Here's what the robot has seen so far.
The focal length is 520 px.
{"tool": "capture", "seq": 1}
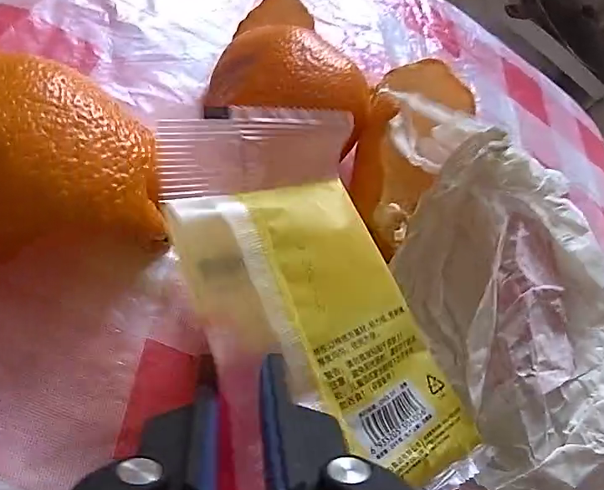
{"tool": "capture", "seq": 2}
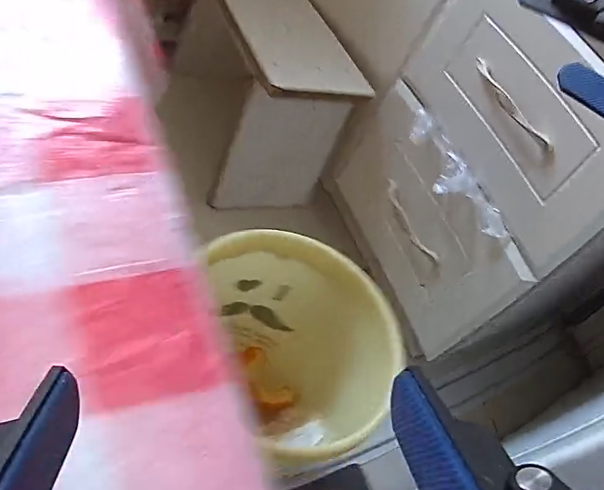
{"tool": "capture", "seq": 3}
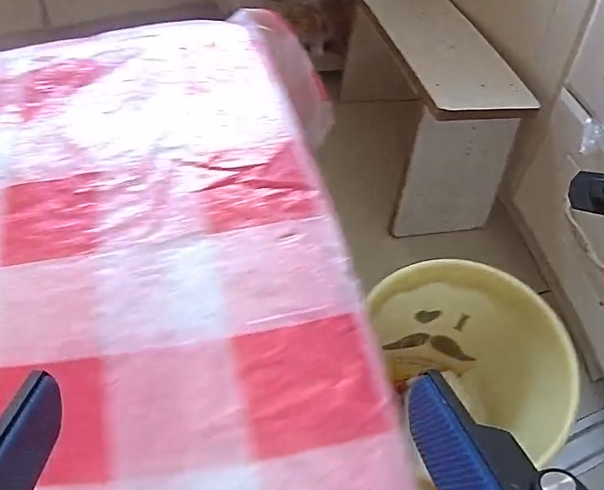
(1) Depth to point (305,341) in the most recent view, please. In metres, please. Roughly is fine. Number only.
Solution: 0.22
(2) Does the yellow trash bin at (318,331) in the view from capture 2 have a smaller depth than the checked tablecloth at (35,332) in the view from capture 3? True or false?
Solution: false
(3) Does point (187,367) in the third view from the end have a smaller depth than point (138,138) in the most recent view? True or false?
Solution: true
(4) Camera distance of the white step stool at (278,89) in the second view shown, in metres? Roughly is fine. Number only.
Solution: 0.63
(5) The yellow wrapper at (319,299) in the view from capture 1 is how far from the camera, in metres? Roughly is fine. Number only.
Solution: 0.14
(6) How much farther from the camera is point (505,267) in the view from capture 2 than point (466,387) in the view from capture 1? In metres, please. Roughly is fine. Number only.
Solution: 0.42
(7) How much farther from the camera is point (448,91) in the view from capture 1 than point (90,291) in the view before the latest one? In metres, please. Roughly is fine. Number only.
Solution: 0.05
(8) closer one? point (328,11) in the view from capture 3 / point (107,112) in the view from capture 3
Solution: point (107,112) in the view from capture 3
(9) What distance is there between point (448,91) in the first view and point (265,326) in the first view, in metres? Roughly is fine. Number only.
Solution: 0.18
